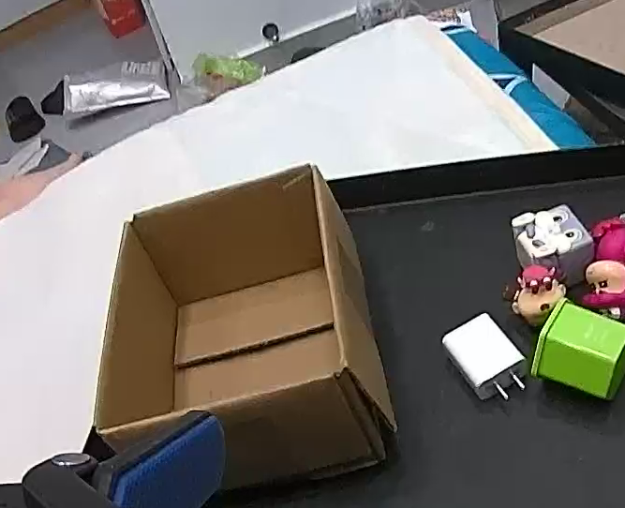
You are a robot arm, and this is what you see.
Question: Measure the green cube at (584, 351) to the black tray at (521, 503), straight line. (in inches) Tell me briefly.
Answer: They're about 3.9 inches apart.

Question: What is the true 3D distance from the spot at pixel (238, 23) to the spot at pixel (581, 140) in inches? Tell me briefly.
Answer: About 52.1 inches.

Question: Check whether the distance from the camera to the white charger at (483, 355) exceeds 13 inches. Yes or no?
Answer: yes

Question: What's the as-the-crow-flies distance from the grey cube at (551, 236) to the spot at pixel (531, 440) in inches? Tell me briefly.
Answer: Around 5.6 inches.

